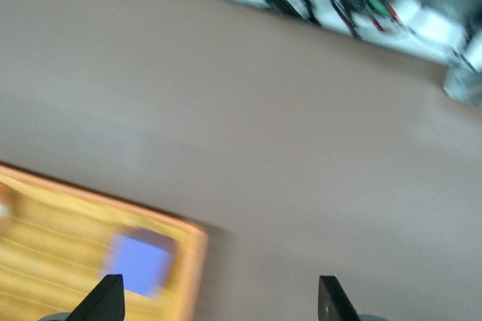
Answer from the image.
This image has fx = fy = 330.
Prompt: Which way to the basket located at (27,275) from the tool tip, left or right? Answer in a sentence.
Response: The basket located at (27,275) lies to the gripper's left.

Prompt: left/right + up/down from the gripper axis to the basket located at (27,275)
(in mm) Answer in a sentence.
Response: To center the basket located at (27,275) on the tool axis, the gripper moves 285 mm to the left and 107 mm down.

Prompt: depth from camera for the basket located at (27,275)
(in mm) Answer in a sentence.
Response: The estimated depth of the basket located at (27,275) from the camera is 451 mm.

